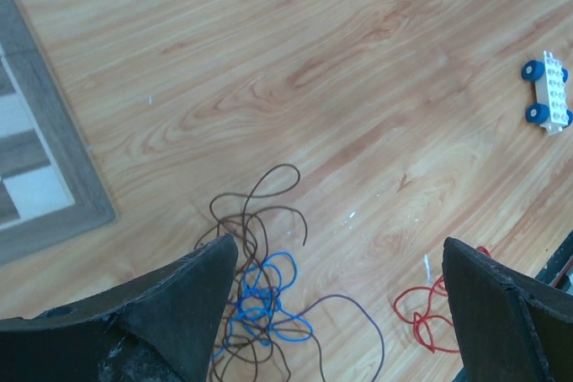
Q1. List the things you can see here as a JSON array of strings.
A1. ["wooden surface", "brown cord", "blue cord", "red cord", "white toy with blue wheels", "checkered board", "dark gripper fingers"]

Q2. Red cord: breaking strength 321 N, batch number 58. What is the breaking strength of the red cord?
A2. 321 N

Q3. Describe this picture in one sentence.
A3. Two dark gripper fingers reach over a wooden surface with tangled brown, blue and red cords, a small white toy with blue wheels, and part of a checkered board.

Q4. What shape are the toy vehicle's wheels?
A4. The wheels are round.

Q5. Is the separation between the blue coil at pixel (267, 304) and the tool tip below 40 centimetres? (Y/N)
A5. Y

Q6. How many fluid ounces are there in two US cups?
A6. There are 16 US fluid ounces in two US cups.

